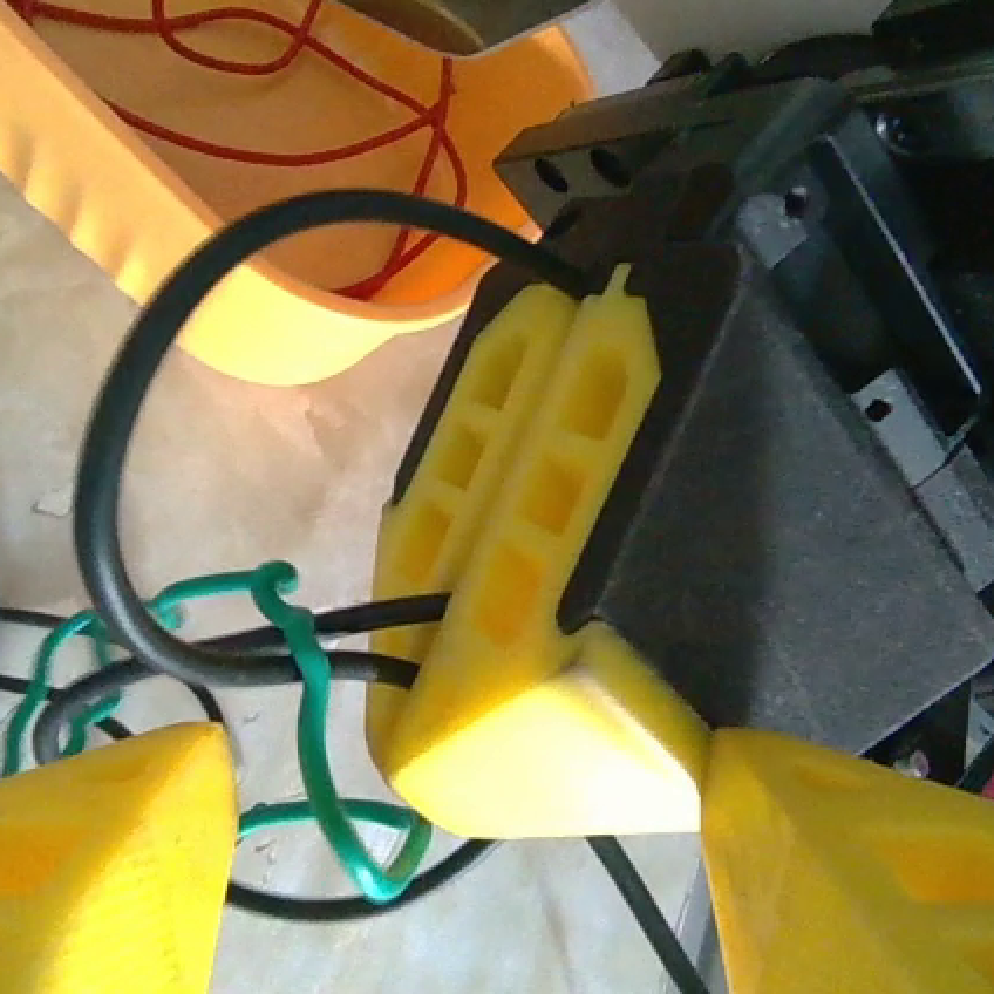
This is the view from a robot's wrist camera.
(1) If the image were mirrored left to right before planning, on which side, left or right, would the orange bin at (24,90) appear?
a. right
b. left
Solution: a. right
(2) In normalised coordinates running from -1 at the left edge to +1 at the right edge, is the orange bin at (24,90)'s horizontal coordinate positive or negative?
a. negative
b. positive
Solution: a. negative
